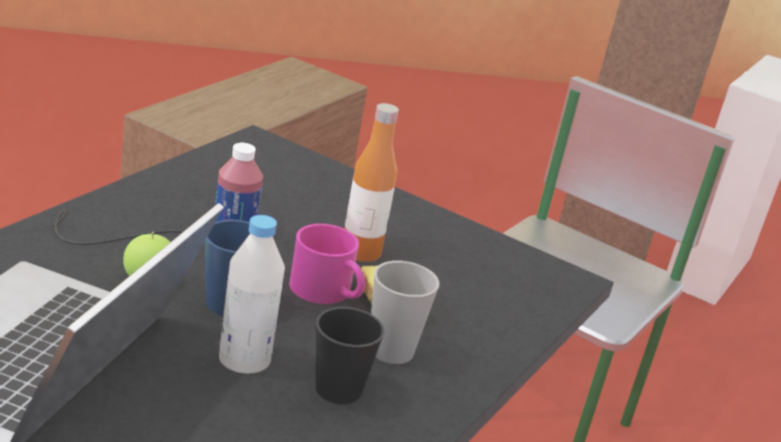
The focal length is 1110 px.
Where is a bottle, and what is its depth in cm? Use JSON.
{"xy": [252, 300], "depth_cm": 129.0}
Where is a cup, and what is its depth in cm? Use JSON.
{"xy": [402, 308], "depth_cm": 135.8}
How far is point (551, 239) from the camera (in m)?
2.807
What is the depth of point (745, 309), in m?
3.618
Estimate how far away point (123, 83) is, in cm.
435.4
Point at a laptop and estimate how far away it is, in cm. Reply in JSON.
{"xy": [87, 341], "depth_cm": 112.2}
